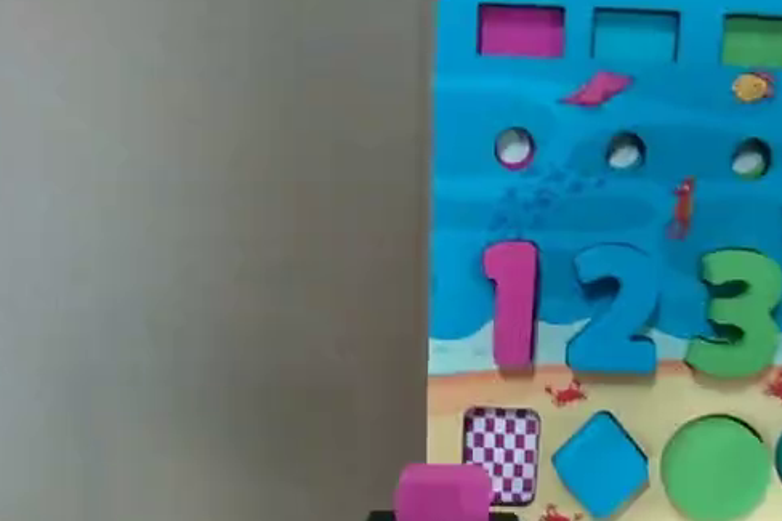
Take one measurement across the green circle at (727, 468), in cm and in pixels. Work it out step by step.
Physical size ~ 3.3 cm
Edge pixels: (662, 468), (771, 468)
Size in the image = 771 - 662 = 109 px
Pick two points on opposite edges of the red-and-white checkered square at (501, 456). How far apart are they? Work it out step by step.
Physical size ~ 2.2 cm
Edge pixels: (463, 456), (537, 456)
Size in the image = 537 - 463 = 74 px
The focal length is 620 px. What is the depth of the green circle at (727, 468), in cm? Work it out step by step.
Distance = focal length * physical size / size in the image = 620 * 3.3 / 109 = 18.8 cm
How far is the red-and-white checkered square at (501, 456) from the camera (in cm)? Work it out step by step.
Distance = focal length * physical size / size in the image = 620 * 2.2 / 74 = 18.4 cm
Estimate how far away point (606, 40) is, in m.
0.168
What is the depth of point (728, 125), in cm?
16.8
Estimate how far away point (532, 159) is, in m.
0.171
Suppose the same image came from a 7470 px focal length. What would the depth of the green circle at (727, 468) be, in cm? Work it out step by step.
Distance = focal length * physical size / size in the image = 7470 * 3.3 / 109 = 226.2 cm
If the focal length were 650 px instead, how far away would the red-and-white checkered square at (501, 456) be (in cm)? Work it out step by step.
Distance = focal length * physical size / size in the image = 650 * 2.2 / 74 = 19.3 cm
